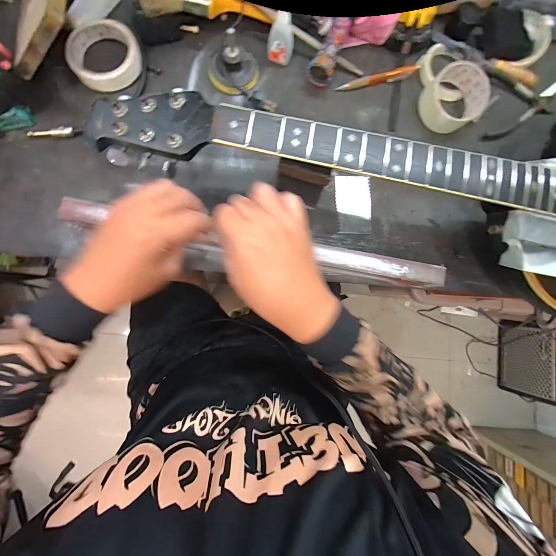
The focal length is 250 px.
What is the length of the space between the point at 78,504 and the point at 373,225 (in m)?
0.44

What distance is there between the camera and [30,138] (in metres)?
0.34

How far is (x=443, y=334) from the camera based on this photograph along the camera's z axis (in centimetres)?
112.1

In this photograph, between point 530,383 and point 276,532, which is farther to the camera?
point 530,383

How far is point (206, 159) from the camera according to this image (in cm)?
36.9

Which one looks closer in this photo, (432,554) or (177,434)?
(432,554)

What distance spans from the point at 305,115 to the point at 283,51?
93 millimetres

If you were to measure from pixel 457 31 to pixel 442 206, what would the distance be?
30.0 cm

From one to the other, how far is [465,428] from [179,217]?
1.293 feet

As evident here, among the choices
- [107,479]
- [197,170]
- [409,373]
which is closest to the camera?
[107,479]

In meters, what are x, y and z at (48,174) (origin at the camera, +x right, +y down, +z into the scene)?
(-0.315, -0.142, 0.348)

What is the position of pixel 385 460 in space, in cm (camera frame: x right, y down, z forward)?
(10.5, 17.8, 24.8)

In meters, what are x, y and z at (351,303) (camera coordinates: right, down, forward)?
(0.337, 0.117, 1.157)

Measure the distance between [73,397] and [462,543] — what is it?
4.483 feet

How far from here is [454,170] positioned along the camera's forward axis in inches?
11.26

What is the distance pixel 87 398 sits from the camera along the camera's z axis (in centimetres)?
109.5

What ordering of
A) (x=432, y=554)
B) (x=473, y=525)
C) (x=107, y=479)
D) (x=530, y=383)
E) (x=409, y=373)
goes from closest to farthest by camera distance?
(x=432, y=554) < (x=473, y=525) < (x=107, y=479) < (x=409, y=373) < (x=530, y=383)

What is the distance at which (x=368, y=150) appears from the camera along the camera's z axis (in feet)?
0.91

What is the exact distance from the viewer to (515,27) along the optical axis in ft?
1.34

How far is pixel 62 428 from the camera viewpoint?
1.03 m

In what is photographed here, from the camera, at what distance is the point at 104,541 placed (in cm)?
16.7

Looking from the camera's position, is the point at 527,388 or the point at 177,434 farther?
the point at 527,388

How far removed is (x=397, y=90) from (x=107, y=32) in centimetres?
44.6
